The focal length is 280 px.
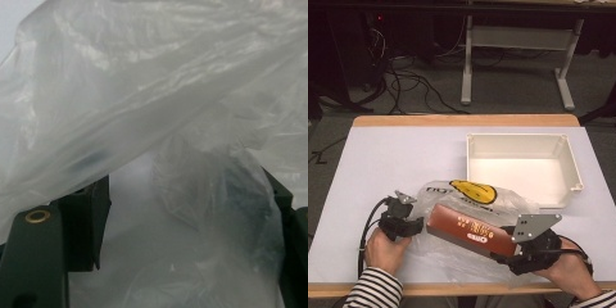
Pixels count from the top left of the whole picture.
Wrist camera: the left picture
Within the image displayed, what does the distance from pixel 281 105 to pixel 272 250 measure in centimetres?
6.9

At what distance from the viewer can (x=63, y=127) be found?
0.10 m

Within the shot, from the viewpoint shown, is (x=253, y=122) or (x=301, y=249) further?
(x=253, y=122)

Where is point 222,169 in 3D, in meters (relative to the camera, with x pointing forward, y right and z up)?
(0.091, 0.022, -0.005)

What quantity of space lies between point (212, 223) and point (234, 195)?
0.044 feet

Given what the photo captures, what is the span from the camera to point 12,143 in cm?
9.5

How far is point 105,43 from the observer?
123mm

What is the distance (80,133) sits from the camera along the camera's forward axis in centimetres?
9.8

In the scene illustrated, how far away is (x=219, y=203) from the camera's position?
89mm

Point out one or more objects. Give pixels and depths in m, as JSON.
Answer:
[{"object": "bag", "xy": [172, 82], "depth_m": 0.115}]

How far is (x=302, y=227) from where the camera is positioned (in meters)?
0.06

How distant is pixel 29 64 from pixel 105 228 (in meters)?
0.07

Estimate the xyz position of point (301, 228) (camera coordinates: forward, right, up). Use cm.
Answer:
(6.4, 3.3, -1.7)

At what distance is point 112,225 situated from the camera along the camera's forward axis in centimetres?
9.6

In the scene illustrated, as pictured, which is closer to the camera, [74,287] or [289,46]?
[74,287]

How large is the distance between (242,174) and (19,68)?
96mm

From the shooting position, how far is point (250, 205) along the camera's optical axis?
80 millimetres
